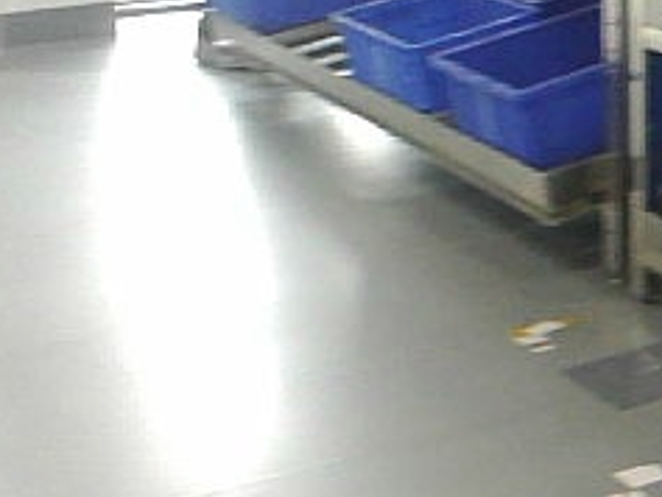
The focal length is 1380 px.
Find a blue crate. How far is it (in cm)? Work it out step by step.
Pixel: (409, 20)
Endpoints: (355, 72), (533, 13)
Size in the image = sqrt((533 - 355)^2 + (72 - 13)^2) = 188 px
Actual size ≈ 41.0 cm
Depth = focal length * actual size / size in the image = 1380 * 41.0 / 188 = 301.0 cm
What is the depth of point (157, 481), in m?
1.973
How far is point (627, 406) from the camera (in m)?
2.153
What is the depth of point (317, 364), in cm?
231.5
